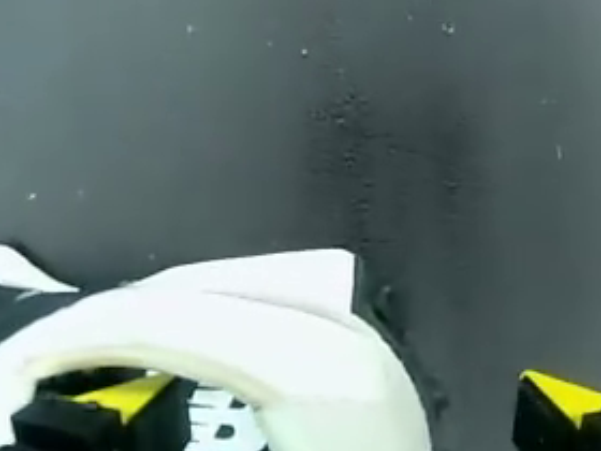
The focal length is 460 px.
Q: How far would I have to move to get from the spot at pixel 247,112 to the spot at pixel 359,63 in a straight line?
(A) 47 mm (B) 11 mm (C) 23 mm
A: A
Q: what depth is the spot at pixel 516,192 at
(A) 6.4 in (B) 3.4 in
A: A
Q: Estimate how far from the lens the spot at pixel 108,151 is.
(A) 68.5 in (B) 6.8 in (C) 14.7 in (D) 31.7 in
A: B
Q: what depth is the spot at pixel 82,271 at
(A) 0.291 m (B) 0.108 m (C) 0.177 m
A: C
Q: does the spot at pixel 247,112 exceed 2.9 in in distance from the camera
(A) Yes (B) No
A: A
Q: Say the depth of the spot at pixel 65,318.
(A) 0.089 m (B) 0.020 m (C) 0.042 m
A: A
